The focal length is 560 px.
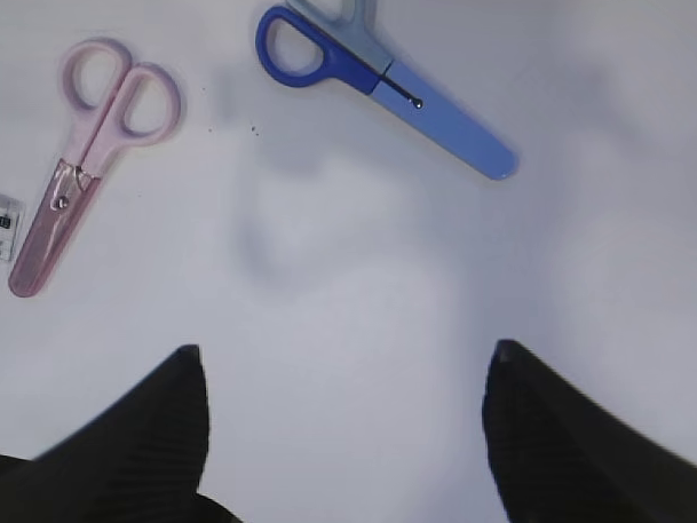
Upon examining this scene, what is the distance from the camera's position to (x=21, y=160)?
253mm

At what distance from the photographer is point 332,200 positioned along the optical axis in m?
0.250

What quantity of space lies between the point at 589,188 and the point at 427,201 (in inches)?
2.74

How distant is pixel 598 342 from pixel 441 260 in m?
0.081

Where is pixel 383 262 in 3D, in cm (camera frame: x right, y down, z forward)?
(1.6, 0.0, 25.5)

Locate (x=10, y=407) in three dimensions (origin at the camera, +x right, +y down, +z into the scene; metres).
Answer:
(-0.166, 0.072, 0.281)

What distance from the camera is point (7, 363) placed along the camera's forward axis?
0.906ft

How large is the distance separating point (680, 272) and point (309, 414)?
180 millimetres

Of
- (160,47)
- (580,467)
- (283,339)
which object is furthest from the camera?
(283,339)

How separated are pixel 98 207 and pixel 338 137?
11.4cm

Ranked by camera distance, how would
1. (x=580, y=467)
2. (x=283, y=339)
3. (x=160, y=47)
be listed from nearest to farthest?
(x=580, y=467), (x=160, y=47), (x=283, y=339)

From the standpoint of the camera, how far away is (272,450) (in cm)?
27.9

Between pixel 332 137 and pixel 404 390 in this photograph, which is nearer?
pixel 332 137

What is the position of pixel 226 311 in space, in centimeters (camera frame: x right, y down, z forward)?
(-5.7, 2.4, 26.5)

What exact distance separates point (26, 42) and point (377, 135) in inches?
6.17

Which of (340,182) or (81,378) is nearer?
(340,182)

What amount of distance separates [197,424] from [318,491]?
0.189 m

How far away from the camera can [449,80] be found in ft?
0.773

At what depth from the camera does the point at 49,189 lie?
25.1cm

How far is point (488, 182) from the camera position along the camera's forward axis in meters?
0.245

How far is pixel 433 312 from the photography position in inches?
10.21

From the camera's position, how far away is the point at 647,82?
0.760ft

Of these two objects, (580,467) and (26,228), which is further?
(26,228)
